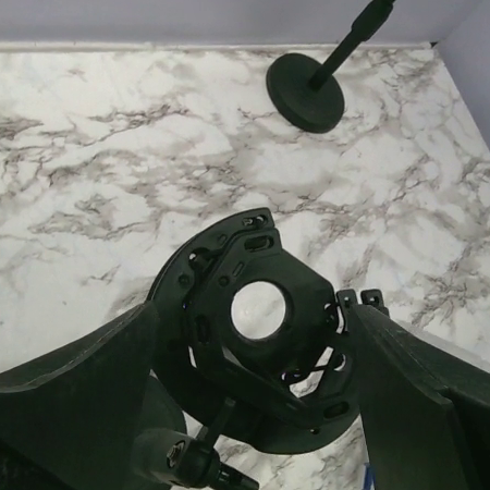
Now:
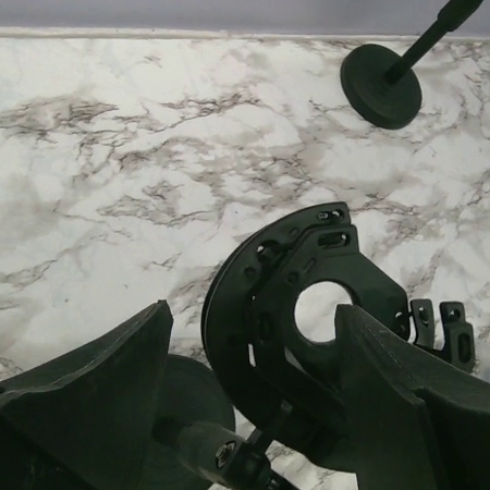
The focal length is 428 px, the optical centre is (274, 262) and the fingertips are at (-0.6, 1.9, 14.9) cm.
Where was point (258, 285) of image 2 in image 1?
[192, 291]
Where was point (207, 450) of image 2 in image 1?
[158, 453]
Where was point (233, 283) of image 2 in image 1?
[169, 291]
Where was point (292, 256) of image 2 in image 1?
[222, 261]
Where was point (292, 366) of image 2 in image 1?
[231, 363]
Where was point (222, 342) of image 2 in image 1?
[163, 348]
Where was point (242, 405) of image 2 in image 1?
[187, 406]
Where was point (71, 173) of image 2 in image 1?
out of view
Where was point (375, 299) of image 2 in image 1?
[304, 294]
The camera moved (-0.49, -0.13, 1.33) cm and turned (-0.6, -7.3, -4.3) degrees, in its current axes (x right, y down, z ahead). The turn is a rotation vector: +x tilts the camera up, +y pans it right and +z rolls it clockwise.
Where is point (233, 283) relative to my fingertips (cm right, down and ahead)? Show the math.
Match in image 1: (169, 291)
Lens distortion: small
Corrected for the turn = (169, 291) rotated by (0.6, 7.3, 4.3) degrees = (224, 280)
Shift in x = 224 - 233 = -9 px, too small to triangulate
Estimated depth ≈ 15.6 cm
Right of the camera = (x - centre x) × depth / focal length = (233 - 274) × 15.6 / 428 = -1.5 cm
Down from the camera = (y - centre y) × depth / focal length = (283 - 262) × 15.6 / 428 = 0.8 cm
Offset = (right, down, depth) - fingertips = (-1.5, 0.8, 15.6) - (-0.6, 1.9, 14.9) = (-0.9, -1.1, 0.7) cm
Between the fingers? maybe
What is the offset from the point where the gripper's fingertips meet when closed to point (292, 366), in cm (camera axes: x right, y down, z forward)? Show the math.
Match in image 1: (231, 363)
Lens distortion: small
Corrected for the turn = (231, 363) rotated by (0.6, 7.3, 4.3) degrees = (278, 356)
Shift in x = 278 - 292 = -14 px
Pixels from centre = 278 - 274 = 4 px
Depth = (focal length × move right - pixels from centre × move ahead) / shift = (428 × (-0.49) - 4 × 1.33) / (-14) = (-209.72 - 5.32) / (-14) = -215.04 / (-14) = 15.4 cm
Right of the camera = (x - centre x) × depth / focal length = (292 - 274) × 15.4 / 428 = 0.6 cm
Down from the camera = (y - centre y) × depth / focal length = (366 - 262) × 15.4 / 428 = 3.7 cm
Offset = (right, down, depth) - fingertips = (0.6, 3.7, 15.4) - (-0.6, 1.9, 14.9) = (1.2, 1.8, 0.5) cm
Between the fingers? maybe
